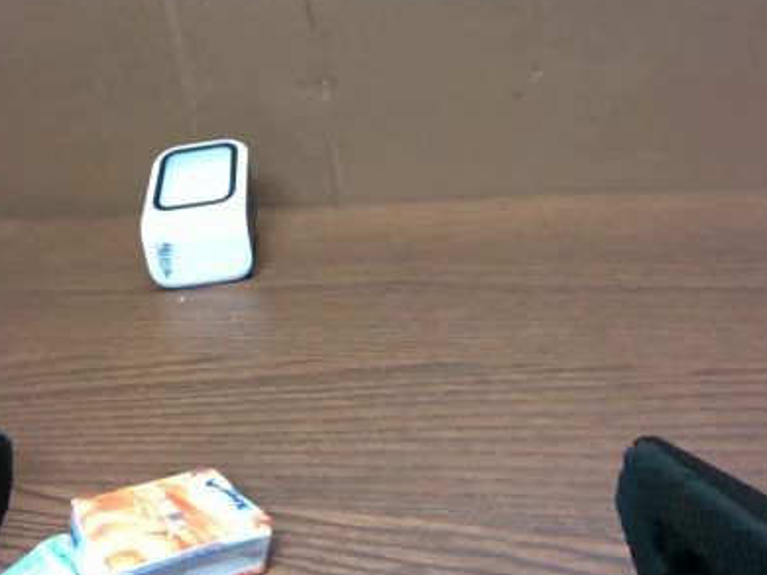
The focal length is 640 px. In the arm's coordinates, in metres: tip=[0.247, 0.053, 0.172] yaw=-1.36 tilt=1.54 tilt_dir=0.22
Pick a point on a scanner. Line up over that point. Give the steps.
Scanner: pixel (199, 213)
Spot straight below the gripper: below the picture
Gap right in the picture: about -0.119 m
Gap up in the picture: about 0.402 m
Picture right, in the arm's axes = (cos(yaw), sin(yaw)) = (cos(-1.36), sin(-1.36)) = (0.209, -0.978)
Picture up, in the arm's axes = (-sin(yaw), cos(yaw)) = (0.978, 0.209)
Move = gap right * picture right + gap up * picture up = -0.119 * (0.209, -0.978) + 0.402 * (0.978, 0.209) = (0.368, 0.200) m
Goal = tip + move = (0.247, 0.053) + (0.368, 0.200) = (0.615, 0.253) m
Length of the move = sqrt(0.368^2 + 0.200^2) = 0.419 m
Lined up before moving (within 0.02 m)? 0.419 >= 0.02, so no
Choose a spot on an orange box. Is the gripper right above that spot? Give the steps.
Orange box: pixel (170, 530)
Spot straight below the gripper: below the picture
Gap right in the picture: about -0.084 m
Gap up in the picture: about 0.113 m
Picture right, in the arm's axes = (cos(yaw), sin(yaw)) = (cos(-1.36), sin(-1.36)) = (0.209, -0.978)
Picture up, in the arm's axes = (-sin(yaw), cos(yaw)) = (0.978, 0.209)
Move = gap right * picture right + gap up * picture up = -0.084 * (0.209, -0.978) + 0.113 * (0.978, 0.209) = (0.093, 0.106) m
Goal = tip + move = (0.247, 0.053) + (0.093, 0.106) = (0.340, 0.159) m
Length of the move = sqrt(0.093^2 + 0.106^2) = 0.141 m
Lined up (within 0.02 m)? 0.141 >= 0.02, so no
